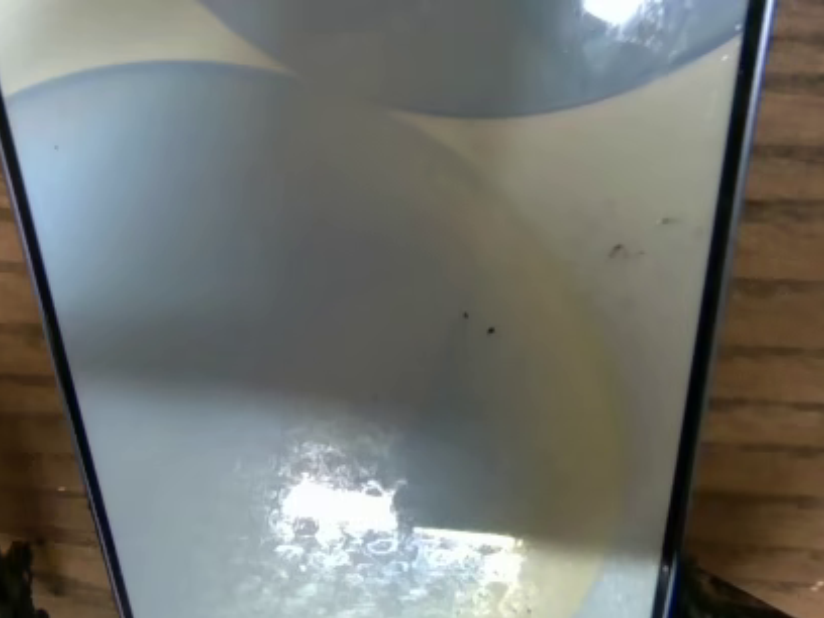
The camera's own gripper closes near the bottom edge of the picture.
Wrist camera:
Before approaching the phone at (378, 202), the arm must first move 0.4 cm to the right and 5.6 cm up.
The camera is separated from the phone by 7.3 cm.
